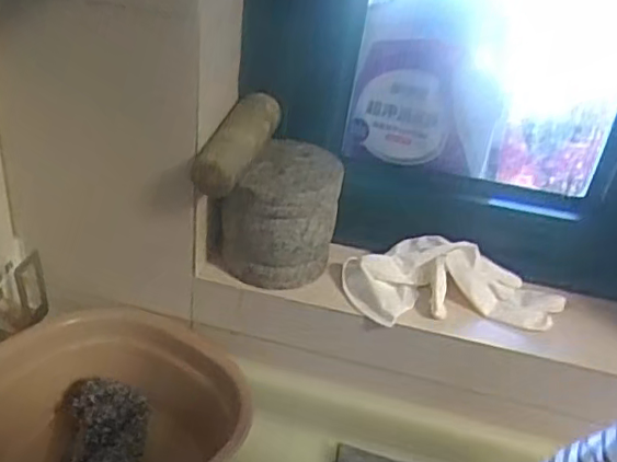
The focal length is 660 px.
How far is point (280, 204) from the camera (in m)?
0.569
